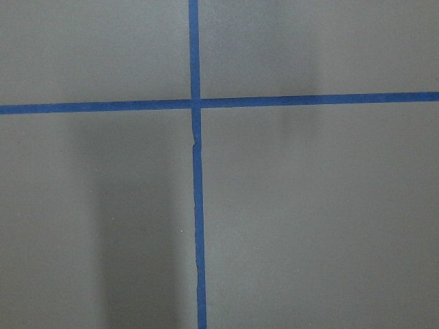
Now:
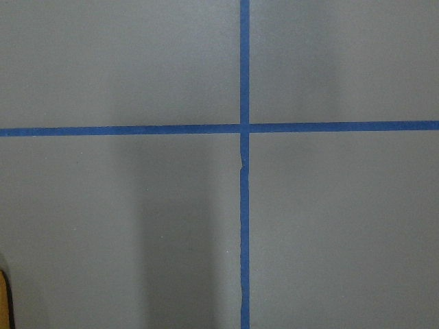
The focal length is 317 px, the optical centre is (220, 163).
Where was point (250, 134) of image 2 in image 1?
[202, 110]
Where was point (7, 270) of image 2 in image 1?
out of view
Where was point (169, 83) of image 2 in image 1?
[115, 57]
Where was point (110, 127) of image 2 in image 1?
[53, 105]
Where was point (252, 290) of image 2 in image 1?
[207, 269]
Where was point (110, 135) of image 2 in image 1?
[53, 113]
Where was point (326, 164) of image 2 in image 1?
[278, 139]
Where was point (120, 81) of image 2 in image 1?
[62, 55]
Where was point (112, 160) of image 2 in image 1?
[56, 139]
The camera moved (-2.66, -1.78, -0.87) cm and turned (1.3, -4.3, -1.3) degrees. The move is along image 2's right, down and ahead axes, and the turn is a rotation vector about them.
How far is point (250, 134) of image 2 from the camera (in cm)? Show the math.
Same point in image 1: (202, 110)
Lens distortion: small
Corrected for the turn = (202, 110) rotated by (-1.3, 4.3, 1.3) degrees = (227, 117)
Shift in x = 227 - 250 = -23 px
Pixels from centre = 227 - 220 = 7 px
Depth = (focal length * move right - pixels from centre * move ahead) / shift = (317 * (-2.66) - 7 * (-0.87)) / (-23) = (-843.22 - (-6.09)) / (-23) = -837.13 / (-23) = 36.4 cm
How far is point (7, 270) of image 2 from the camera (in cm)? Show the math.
Same point in image 1: out of view, so can't triangulate
Depth ≈ 39.2 cm
